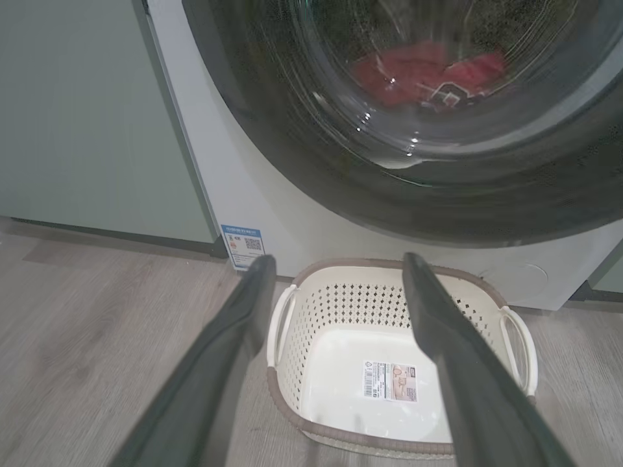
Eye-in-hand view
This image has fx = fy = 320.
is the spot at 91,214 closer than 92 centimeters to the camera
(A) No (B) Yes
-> B
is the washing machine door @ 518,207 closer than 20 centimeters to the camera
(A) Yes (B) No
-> B
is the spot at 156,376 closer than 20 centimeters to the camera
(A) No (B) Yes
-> A
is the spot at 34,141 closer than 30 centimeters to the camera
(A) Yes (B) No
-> B
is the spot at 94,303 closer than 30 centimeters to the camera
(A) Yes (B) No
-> B
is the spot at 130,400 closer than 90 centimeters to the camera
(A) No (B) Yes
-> B
